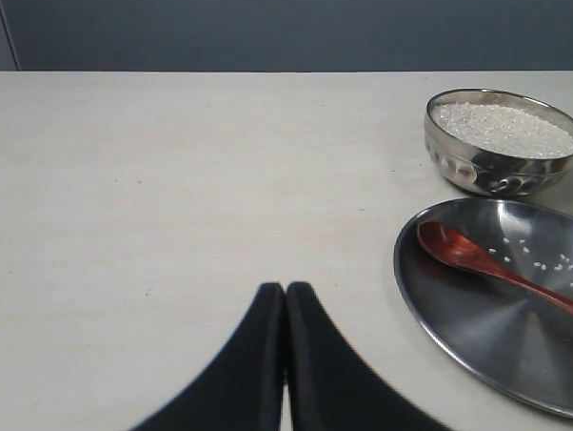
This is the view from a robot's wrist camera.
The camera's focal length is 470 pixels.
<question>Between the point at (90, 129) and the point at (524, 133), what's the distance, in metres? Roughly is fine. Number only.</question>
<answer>0.44</answer>
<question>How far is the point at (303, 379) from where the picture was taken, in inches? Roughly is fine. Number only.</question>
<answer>3</answer>
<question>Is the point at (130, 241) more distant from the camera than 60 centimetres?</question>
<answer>No.</answer>
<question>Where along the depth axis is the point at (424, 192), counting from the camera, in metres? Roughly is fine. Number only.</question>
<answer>0.45</answer>
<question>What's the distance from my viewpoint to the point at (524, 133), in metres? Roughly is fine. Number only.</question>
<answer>0.46</answer>
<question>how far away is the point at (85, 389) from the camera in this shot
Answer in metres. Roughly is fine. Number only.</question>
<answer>0.28</answer>
